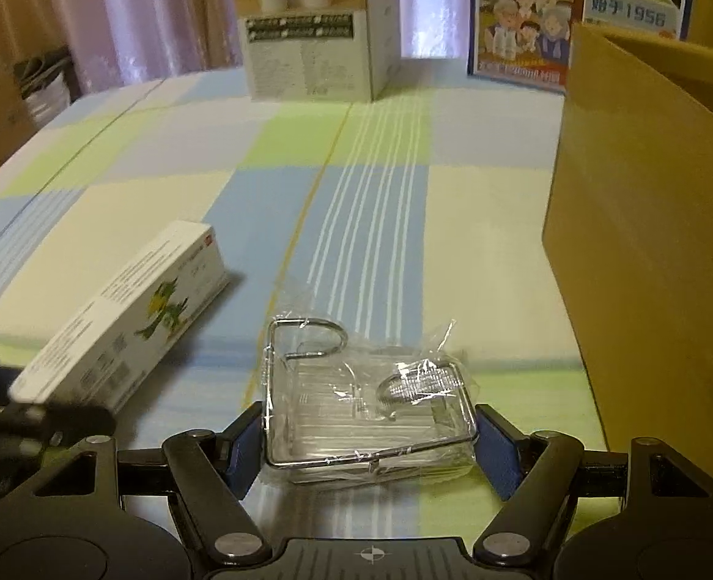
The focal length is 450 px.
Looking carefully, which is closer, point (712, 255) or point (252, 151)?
point (712, 255)

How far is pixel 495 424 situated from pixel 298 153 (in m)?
0.27

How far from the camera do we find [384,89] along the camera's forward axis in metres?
0.42

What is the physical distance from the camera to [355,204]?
0.907 ft

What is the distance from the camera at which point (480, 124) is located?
1.162 ft

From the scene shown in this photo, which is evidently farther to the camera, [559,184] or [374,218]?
[374,218]

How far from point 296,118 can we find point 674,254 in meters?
0.34

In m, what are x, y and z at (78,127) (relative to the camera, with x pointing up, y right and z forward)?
(0.200, -0.342, 0.460)

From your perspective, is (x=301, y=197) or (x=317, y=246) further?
(x=301, y=197)

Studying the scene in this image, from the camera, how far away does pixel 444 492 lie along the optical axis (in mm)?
146

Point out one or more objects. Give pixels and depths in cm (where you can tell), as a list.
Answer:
- wire rack [367, 400]
- open brown cardboard box [698, 259]: 9.5 cm
- white product box [312, 8]: 34.4 cm
- checked cloth [373, 198]: 28.0 cm

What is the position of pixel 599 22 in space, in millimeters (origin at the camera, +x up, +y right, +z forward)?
(261, 232, 340)

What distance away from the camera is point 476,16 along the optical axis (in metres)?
0.40

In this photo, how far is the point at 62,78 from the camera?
1.07m

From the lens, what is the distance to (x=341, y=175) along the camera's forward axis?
304 millimetres

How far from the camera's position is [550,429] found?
16.0 cm

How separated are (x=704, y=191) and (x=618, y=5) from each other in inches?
14.66

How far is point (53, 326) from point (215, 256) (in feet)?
0.37
